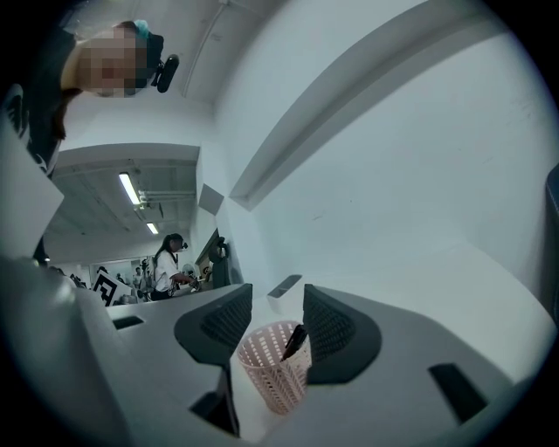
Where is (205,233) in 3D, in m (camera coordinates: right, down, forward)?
(-1.334, 0.220, 2.190)

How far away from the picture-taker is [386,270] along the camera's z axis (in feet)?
1.304

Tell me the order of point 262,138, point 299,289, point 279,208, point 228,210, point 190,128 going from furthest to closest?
point 190,128, point 228,210, point 279,208, point 262,138, point 299,289

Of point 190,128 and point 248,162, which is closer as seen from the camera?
point 248,162

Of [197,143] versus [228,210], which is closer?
[228,210]

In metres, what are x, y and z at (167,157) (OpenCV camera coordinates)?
(-1.197, -0.681, 1.069)

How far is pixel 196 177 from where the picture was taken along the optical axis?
1252 millimetres

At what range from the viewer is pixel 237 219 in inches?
39.69

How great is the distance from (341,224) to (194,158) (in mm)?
1589

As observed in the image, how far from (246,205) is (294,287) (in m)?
0.850

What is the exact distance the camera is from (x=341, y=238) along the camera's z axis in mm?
536

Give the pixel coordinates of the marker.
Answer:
[295, 341]

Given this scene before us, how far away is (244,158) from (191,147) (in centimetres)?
84.6

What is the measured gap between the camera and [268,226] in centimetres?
92.3

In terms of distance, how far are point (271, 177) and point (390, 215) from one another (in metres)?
0.689

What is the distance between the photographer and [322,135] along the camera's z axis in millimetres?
528

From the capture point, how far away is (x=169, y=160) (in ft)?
6.549

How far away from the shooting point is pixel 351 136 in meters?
0.435

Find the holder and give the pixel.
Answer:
(272, 371)
